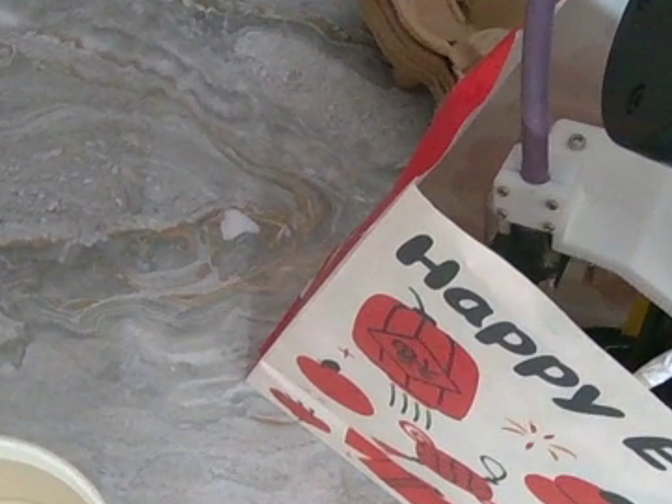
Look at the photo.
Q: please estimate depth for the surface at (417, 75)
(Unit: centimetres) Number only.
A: 44.4
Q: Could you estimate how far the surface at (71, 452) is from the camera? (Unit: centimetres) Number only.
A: 36.1
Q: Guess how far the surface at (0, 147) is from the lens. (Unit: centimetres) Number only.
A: 40.2
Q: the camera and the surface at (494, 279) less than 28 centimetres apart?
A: Yep
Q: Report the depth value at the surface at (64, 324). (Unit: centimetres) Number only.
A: 38.0
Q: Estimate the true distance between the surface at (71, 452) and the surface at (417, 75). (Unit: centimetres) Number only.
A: 28.3
